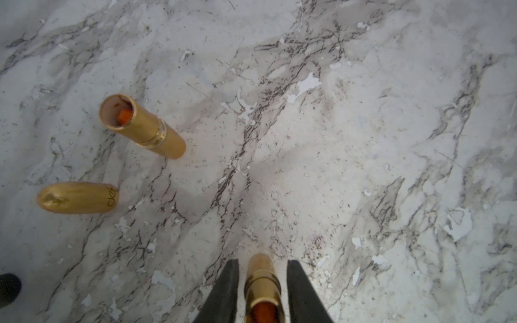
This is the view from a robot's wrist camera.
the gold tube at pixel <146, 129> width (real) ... 0.7 inches
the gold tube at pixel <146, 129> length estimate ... 2.2 inches
